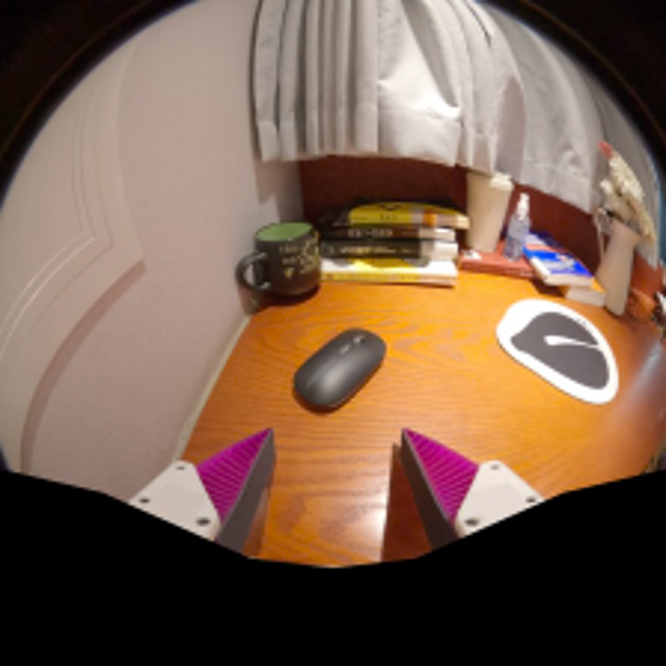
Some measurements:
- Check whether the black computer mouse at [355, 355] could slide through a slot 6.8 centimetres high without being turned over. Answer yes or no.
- yes
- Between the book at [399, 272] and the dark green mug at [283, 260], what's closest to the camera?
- the dark green mug
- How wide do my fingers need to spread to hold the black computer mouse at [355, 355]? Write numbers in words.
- five centimetres
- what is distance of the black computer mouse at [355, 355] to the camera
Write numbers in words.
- twenty-five centimetres
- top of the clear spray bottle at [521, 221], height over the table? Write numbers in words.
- fifteen centimetres
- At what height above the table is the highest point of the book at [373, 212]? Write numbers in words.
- ten centimetres
